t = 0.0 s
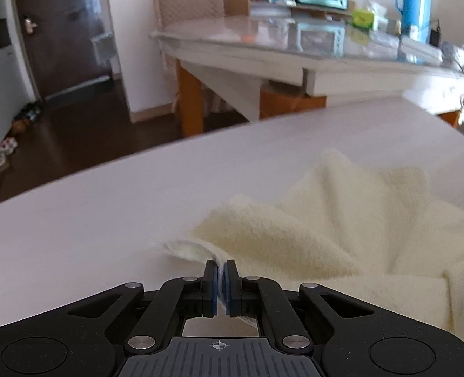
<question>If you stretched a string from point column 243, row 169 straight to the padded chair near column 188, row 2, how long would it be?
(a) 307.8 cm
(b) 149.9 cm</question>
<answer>(b) 149.9 cm</answer>
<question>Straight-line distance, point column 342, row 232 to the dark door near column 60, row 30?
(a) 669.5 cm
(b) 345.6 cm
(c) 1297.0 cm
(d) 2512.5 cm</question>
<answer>(b) 345.6 cm</answer>
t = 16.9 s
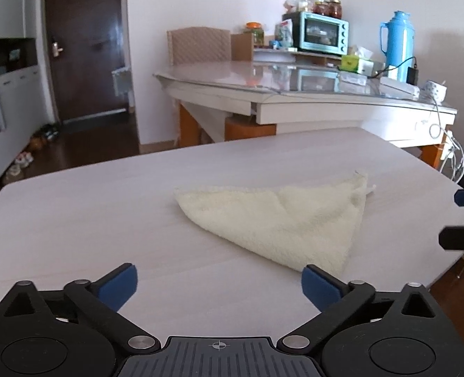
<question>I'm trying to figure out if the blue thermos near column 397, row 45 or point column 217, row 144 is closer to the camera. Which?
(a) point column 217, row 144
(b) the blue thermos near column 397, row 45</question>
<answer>(a) point column 217, row 144</answer>
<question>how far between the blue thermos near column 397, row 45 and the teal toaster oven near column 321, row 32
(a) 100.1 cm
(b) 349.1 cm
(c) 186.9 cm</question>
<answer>(a) 100.1 cm</answer>
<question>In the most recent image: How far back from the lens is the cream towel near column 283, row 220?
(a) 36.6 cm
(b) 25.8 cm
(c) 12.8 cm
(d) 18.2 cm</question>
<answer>(b) 25.8 cm</answer>
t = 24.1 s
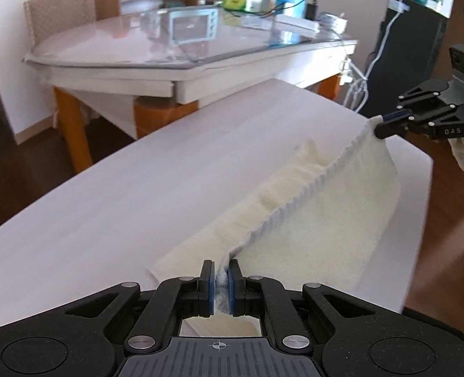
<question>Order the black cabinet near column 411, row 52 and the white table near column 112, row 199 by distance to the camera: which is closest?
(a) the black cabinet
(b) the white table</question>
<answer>(b) the white table</answer>
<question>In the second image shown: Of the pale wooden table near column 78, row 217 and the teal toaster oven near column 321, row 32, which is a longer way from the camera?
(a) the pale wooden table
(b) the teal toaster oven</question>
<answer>(b) the teal toaster oven</answer>
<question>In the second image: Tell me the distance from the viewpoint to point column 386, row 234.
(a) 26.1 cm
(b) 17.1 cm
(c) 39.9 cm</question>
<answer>(a) 26.1 cm</answer>
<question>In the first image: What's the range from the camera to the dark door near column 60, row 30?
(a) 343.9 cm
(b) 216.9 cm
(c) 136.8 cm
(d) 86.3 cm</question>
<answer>(b) 216.9 cm</answer>
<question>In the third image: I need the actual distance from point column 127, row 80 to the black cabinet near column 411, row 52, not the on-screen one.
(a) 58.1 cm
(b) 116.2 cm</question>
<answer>(b) 116.2 cm</answer>
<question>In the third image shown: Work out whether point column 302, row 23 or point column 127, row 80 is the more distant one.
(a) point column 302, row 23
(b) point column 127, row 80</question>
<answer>(a) point column 302, row 23</answer>
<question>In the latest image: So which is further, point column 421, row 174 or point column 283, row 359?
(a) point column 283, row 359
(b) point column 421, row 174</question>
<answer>(b) point column 421, row 174</answer>
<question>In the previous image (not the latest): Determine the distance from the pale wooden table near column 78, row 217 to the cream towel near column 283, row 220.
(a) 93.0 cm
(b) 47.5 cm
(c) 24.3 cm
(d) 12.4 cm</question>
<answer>(c) 24.3 cm</answer>
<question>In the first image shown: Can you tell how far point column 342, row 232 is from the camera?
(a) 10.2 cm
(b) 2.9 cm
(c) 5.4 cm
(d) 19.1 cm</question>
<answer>(d) 19.1 cm</answer>
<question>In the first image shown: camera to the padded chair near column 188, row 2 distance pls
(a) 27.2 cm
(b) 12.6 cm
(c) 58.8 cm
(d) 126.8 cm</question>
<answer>(d) 126.8 cm</answer>
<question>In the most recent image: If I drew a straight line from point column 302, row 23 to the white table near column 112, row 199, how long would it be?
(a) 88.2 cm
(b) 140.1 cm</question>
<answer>(a) 88.2 cm</answer>
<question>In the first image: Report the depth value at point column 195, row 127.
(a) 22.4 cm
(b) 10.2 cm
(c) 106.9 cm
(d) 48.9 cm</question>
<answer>(c) 106.9 cm</answer>
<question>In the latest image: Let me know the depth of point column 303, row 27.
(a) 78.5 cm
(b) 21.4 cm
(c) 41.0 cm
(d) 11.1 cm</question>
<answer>(a) 78.5 cm</answer>
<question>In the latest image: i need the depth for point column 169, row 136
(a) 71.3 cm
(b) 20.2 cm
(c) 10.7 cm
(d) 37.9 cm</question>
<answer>(d) 37.9 cm</answer>
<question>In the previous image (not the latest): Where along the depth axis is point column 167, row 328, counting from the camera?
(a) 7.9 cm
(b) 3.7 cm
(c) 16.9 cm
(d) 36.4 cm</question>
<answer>(c) 16.9 cm</answer>
